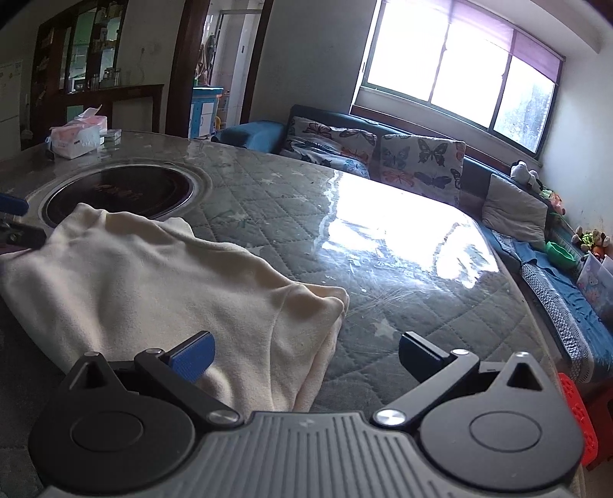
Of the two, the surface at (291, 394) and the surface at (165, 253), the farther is the surface at (165, 253).
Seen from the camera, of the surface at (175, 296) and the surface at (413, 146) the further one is the surface at (413, 146).
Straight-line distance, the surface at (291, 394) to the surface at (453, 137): 286.8 cm.
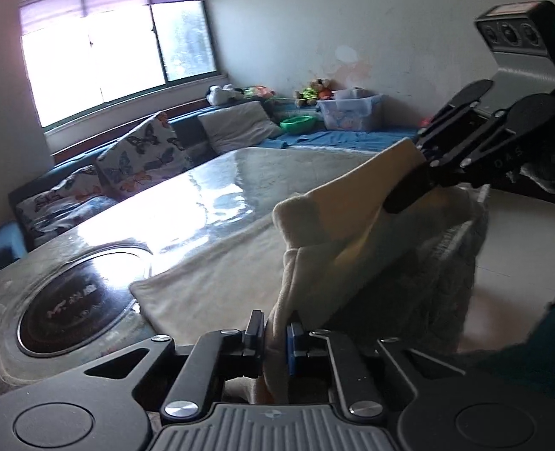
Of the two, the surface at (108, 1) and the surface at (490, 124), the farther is the surface at (108, 1).
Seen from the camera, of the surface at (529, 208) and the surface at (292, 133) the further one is the surface at (292, 133).
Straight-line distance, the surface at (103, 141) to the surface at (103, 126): 33.4 cm.
